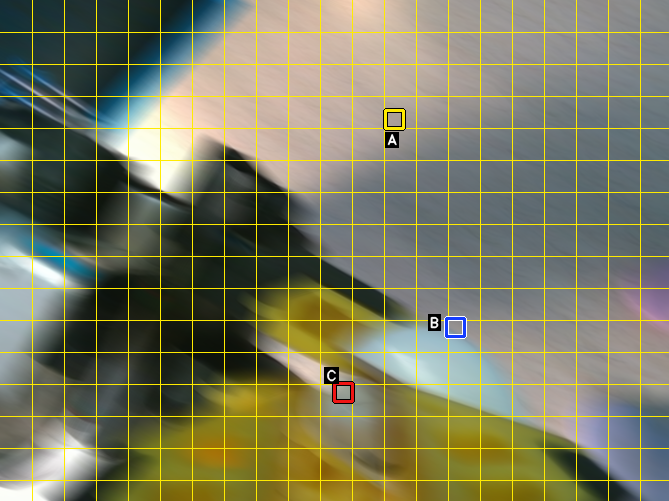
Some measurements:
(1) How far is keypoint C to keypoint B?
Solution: 21.8 cm.
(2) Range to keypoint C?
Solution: 9.7 cm.
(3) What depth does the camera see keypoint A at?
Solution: 37.4 cm.
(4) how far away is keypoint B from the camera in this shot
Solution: 29.7 cm.
